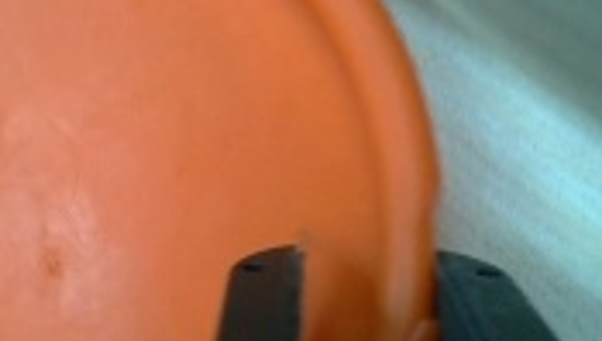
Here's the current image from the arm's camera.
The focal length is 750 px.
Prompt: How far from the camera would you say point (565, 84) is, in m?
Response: 0.122m

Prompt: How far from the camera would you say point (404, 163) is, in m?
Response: 0.092m

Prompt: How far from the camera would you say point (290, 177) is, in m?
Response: 0.107m

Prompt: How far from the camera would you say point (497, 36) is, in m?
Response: 0.128m

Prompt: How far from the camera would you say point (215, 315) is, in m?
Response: 0.106m

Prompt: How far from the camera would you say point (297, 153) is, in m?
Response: 0.107m

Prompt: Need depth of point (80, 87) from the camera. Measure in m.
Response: 0.131m

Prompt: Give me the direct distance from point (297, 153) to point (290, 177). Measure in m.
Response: 0.004m

